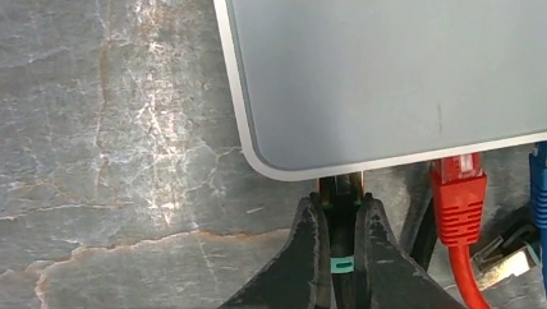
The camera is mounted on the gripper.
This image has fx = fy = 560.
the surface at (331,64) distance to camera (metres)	0.115
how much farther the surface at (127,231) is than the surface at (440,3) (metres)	0.068
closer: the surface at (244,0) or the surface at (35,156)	surface at (244,0)
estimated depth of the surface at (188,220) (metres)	0.176
